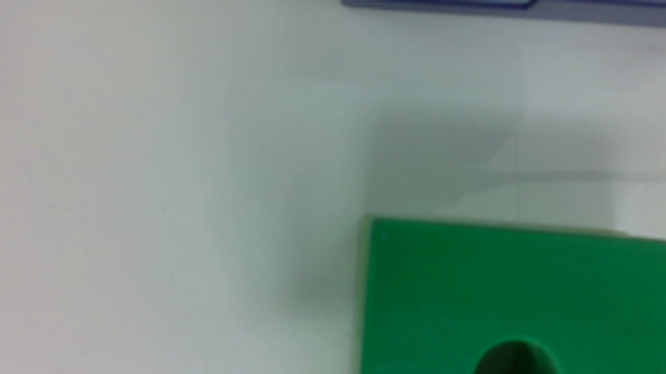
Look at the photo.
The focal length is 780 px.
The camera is 167 millimetres above the table.
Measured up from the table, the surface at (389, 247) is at 31 millimetres.
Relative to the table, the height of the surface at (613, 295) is 32 millimetres.
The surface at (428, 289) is 31 millimetres above the table.
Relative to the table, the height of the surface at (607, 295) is 32 millimetres.
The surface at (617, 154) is 0 millimetres above the table.
